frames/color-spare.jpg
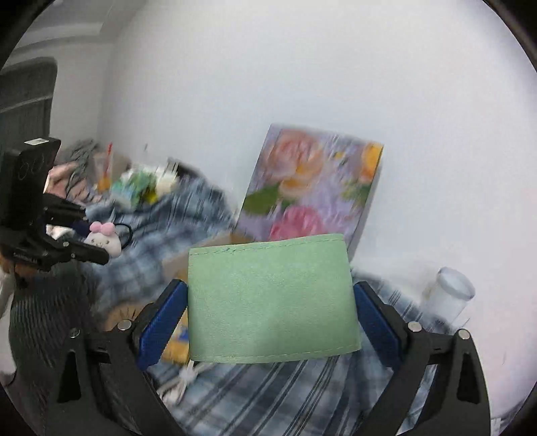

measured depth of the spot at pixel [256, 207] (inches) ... 20.7
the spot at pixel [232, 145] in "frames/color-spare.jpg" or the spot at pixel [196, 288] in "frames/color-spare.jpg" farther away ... spot at pixel [232, 145] in "frames/color-spare.jpg"
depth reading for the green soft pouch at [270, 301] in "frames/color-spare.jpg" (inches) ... 4.0
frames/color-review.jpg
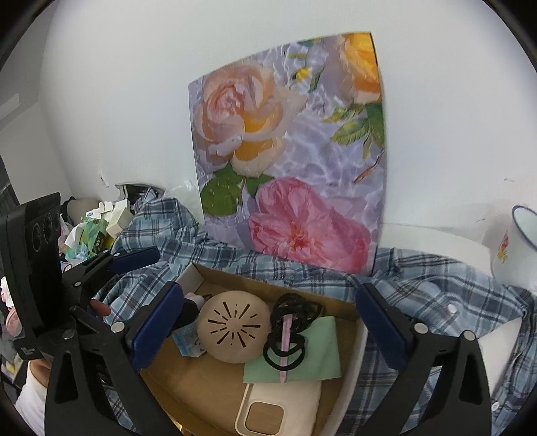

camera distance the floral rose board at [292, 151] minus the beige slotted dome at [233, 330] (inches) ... 1.9
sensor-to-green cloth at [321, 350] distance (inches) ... 6.6
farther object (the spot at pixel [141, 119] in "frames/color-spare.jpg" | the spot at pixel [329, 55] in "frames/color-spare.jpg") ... spot at pixel [141, 119] in "frames/color-spare.jpg"
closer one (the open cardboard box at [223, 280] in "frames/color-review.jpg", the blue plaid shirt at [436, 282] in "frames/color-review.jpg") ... blue plaid shirt
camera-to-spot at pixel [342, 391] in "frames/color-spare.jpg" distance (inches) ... 7.2
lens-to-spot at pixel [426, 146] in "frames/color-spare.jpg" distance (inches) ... 13.2
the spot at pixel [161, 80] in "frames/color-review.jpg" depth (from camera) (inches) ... 12.7
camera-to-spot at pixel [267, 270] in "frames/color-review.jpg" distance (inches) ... 11.2
